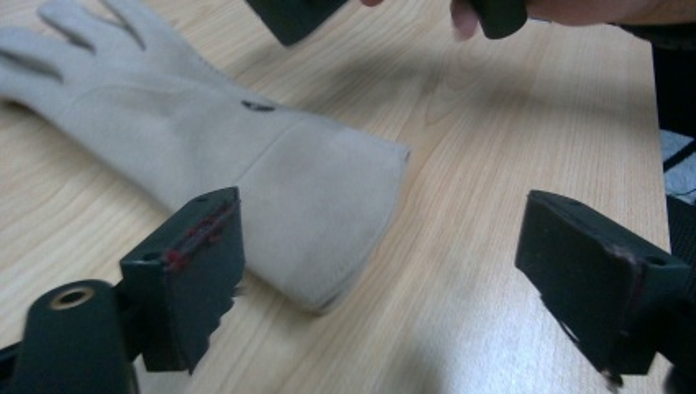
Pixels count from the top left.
When you look at this picture and think about how far things are from the camera, which would you say is nearer, the surface at <158, 243> or the surface at <222, 353>?
The surface at <158, 243>
Tell me how much more distant the surface at <622, 63> is than the surface at <626, 105>. No need to be exact.
41 millimeters
Depth of the surface at <2, 238> from the viewer? No need to be exact.
145 millimeters
How far do you reckon the surface at <2, 238> is from the surface at <622, 63>? No need to be exact.
402 millimeters
